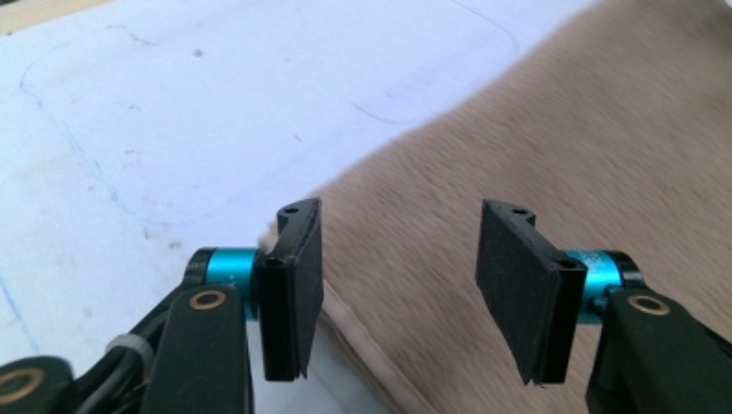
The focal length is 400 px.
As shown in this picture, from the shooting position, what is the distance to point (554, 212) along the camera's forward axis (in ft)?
0.643

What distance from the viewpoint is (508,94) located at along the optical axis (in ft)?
0.775

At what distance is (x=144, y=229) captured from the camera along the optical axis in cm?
17.9

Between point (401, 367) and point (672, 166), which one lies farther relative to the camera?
point (672, 166)

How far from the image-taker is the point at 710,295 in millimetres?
175

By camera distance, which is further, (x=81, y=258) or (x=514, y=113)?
(x=514, y=113)

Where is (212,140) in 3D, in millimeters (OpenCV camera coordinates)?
(-82, -35, 213)

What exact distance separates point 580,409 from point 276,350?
0.122 metres

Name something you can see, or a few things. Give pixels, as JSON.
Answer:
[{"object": "towel", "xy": [543, 157]}]

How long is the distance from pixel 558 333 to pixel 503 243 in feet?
0.082

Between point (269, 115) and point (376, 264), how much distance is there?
0.113 meters

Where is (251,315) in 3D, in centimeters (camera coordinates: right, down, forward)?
(-2.3, 2.2, 7.9)

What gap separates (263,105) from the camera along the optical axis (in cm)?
23.1

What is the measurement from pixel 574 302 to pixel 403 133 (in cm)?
15.8

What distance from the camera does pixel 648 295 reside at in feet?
0.229

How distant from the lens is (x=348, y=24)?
28.8cm

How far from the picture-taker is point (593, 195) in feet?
0.664
